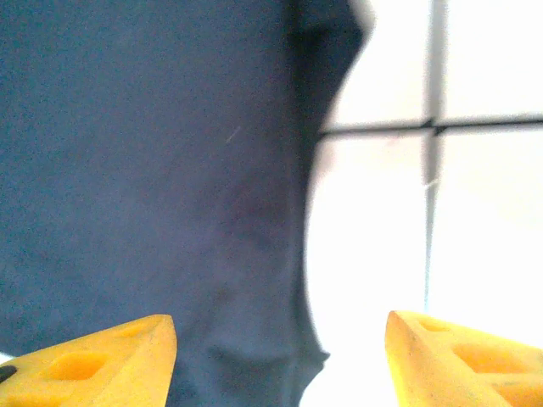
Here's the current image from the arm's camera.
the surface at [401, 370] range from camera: 81 mm
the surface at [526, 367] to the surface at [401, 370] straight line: 27 mm
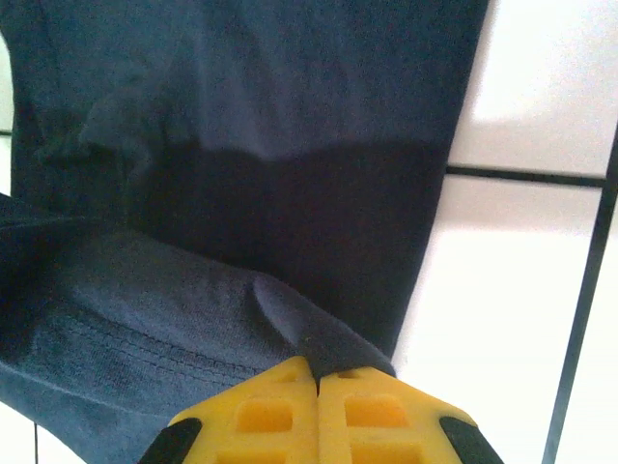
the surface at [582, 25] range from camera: 110 mm
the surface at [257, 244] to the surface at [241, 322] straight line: 41 mm
